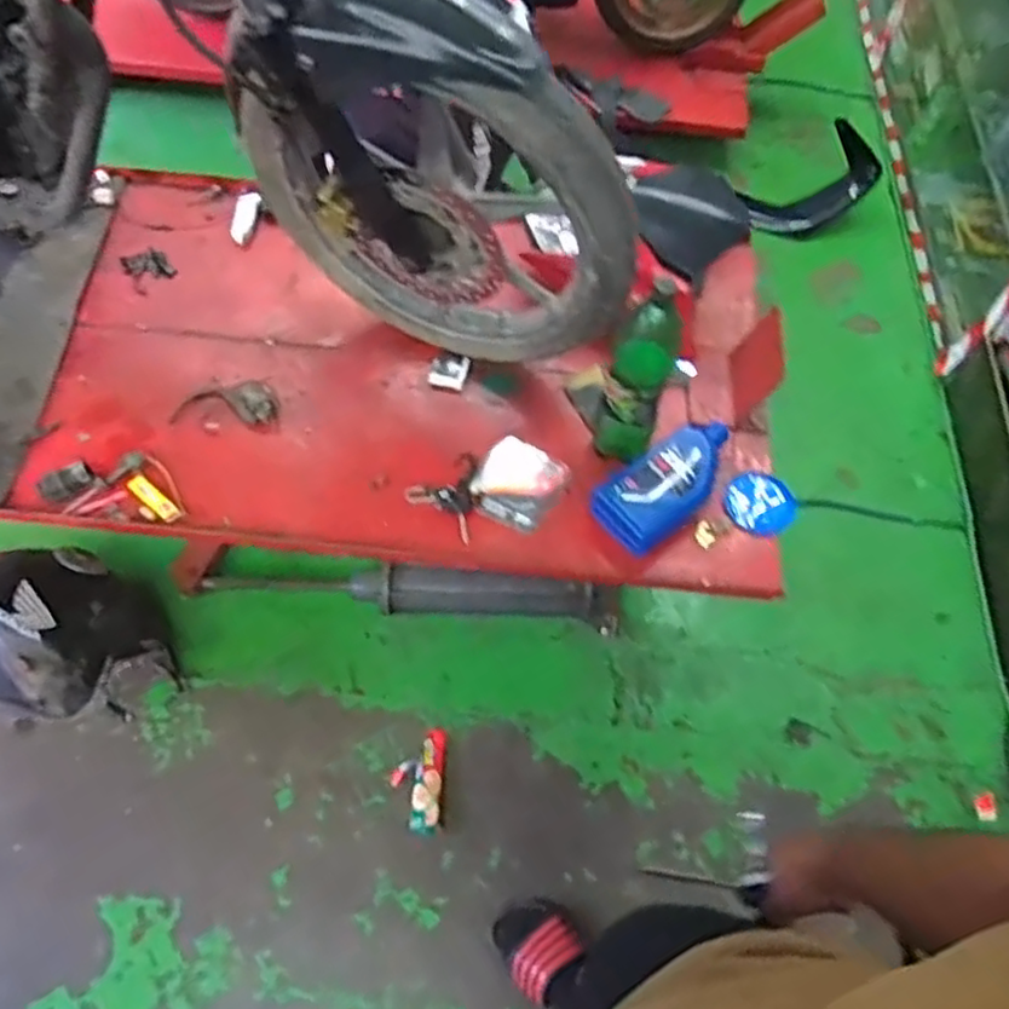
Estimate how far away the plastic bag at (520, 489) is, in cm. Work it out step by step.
Endpoints: (482, 459), (557, 502)
Physical size ≈ 12.5 cm
Size in pixels = √((557 - 482)² + (502 - 459)²) = 86 px
Focal length ≈ 780 px
Depth = focal length · physical size / size in pixels = 780 · 12.5 / 86 = 113.4 cm
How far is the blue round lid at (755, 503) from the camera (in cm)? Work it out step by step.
Endpoints: (722, 504), (798, 504)
Physical size ≈ 11.0 cm
Size in pixels = 798 - 722 = 76 px
Depth = focal length · physical size / size in pixels = 780 · 11.0 / 76 = 112.9 cm
